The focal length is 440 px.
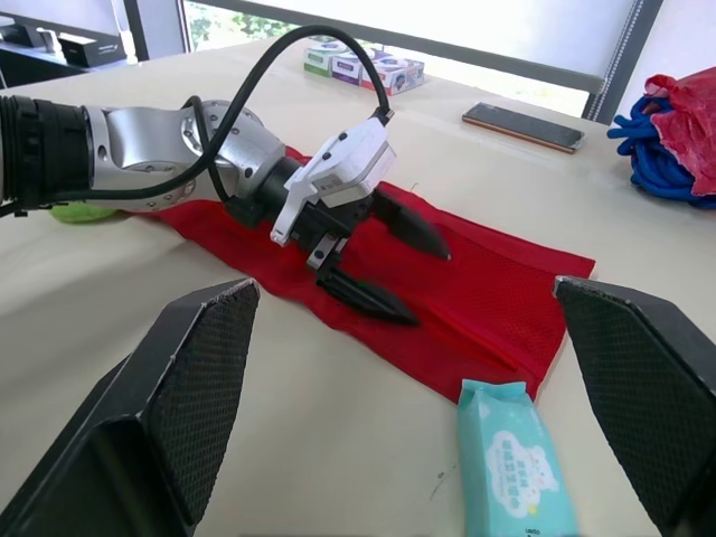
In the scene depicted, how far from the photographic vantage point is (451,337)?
0.301 metres

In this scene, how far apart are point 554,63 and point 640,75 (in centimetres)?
13.7

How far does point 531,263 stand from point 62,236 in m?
0.390

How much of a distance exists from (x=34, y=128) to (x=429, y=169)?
35.5 cm

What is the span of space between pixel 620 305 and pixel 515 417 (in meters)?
0.170

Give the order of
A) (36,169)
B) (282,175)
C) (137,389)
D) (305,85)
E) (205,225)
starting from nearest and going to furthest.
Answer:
(137,389)
(36,169)
(282,175)
(205,225)
(305,85)

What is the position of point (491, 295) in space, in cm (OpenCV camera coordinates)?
(9.8, 2.3, 32.7)

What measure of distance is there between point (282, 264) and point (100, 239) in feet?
0.518

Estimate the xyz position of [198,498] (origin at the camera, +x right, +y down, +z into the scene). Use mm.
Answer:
(-25, 37, 68)

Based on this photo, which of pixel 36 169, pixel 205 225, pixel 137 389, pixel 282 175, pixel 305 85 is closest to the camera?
pixel 137 389

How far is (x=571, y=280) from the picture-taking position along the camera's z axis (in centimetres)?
9.8

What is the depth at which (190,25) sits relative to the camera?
1.381 m

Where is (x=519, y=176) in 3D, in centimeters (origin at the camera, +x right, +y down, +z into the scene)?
(17.8, -9.9, 49.1)

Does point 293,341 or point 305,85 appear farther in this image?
point 305,85

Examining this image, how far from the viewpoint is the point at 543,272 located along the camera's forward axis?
0.353 meters

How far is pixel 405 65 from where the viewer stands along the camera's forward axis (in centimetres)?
66.7

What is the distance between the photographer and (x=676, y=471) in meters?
0.064

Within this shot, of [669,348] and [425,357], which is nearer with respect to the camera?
[669,348]

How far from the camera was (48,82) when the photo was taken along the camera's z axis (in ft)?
2.074

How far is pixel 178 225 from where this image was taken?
1.240 feet

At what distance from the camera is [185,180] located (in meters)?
0.270

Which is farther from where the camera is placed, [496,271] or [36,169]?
[496,271]
